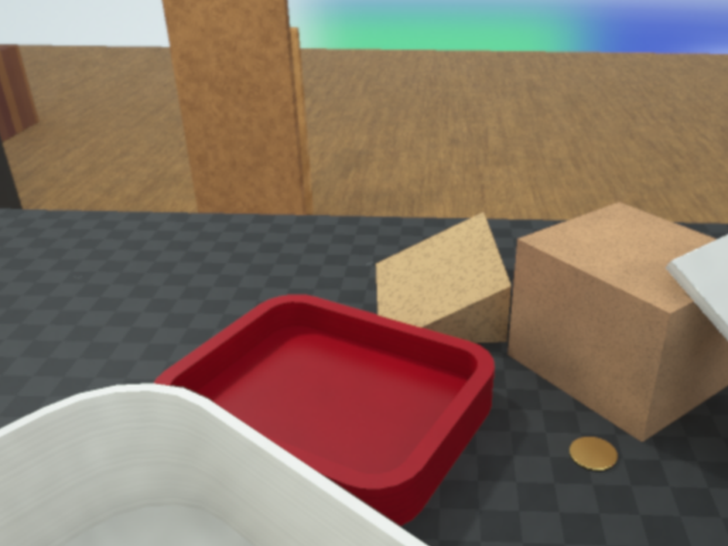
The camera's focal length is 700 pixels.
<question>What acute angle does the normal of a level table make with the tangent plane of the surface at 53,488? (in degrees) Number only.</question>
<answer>0</answer>
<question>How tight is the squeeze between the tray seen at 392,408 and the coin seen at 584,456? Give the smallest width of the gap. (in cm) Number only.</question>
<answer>4.7</answer>
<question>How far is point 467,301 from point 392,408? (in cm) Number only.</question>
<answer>9.2</answer>
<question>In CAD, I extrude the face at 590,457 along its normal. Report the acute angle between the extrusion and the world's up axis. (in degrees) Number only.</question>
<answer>0</answer>
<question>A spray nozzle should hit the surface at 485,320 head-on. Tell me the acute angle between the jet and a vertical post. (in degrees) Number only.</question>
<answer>90</answer>
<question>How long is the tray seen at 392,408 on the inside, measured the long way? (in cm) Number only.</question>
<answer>13.5</answer>
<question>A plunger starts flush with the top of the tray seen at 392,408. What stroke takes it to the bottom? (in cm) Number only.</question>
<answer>1.7</answer>
